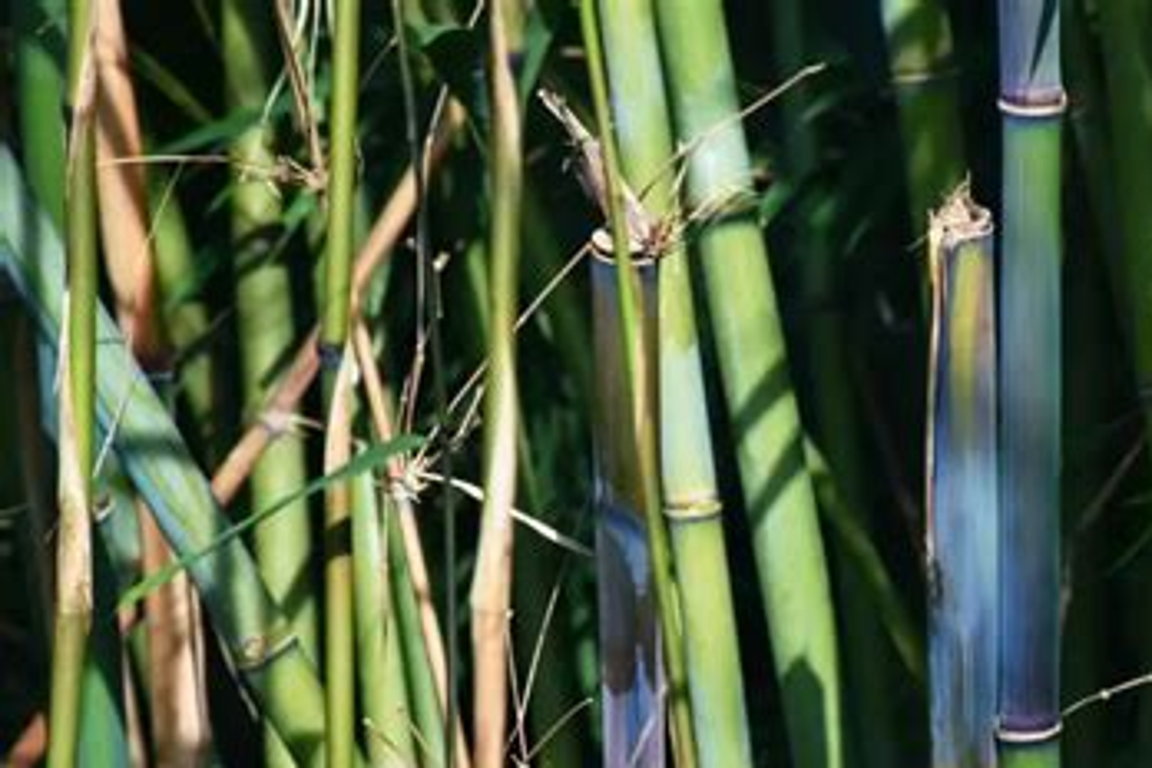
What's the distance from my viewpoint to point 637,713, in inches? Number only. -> 52.7
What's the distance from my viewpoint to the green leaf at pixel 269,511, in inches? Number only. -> 51.4
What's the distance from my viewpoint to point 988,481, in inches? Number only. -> 51.8
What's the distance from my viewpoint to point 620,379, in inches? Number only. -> 50.3
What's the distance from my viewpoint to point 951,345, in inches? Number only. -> 50.9
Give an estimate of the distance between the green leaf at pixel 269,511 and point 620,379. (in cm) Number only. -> 12.8
